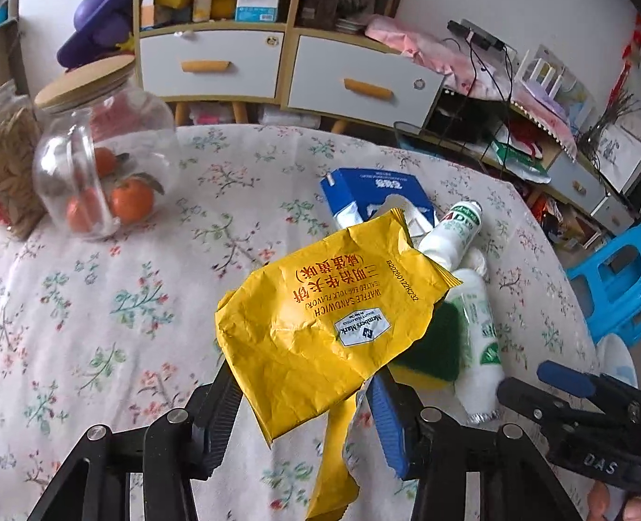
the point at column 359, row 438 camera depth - 5.6 in
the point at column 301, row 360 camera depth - 3.6 in
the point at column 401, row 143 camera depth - 29.5 in
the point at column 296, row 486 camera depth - 4.7 in
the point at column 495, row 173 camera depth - 32.8 in
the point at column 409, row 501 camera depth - 4.8 in
